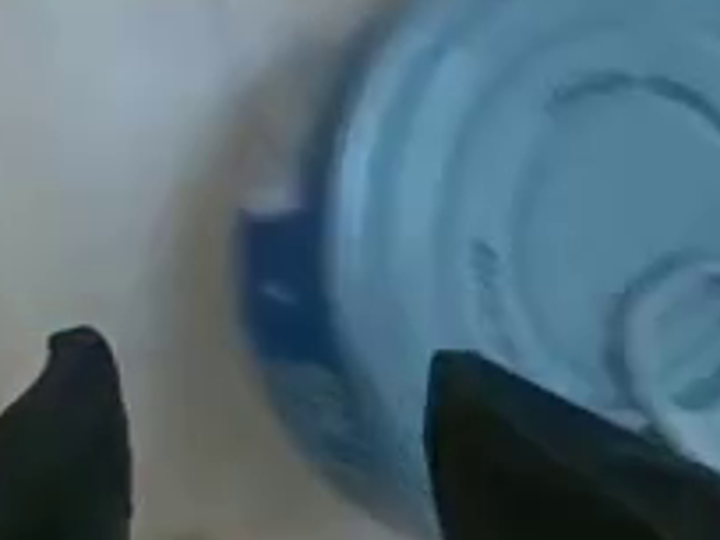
What depth would a depth sensor at the camera report for the spot at x=54, y=58? No need to be exact.
Answer:
Looks like 0.14m.
What depth would a depth sensor at the camera report for the spot at x=654, y=72? No need to be exact.
Answer:
Looks like 0.15m.
What depth would a depth sensor at the camera report for the spot at x=8, y=287? No need to be exact.
Answer:
Looks like 0.14m.
What depth would a depth sensor at the camera report for the spot at x=527, y=354? No need to be exact.
Answer:
Looks like 0.14m.
What depth would a depth sensor at the camera report for the spot at x=626, y=478? No need to be exact.
Answer:
Looks like 0.08m.
What depth would a depth sensor at the camera report for the spot at x=601, y=128? No need to be exact.
Answer:
Looks like 0.14m.
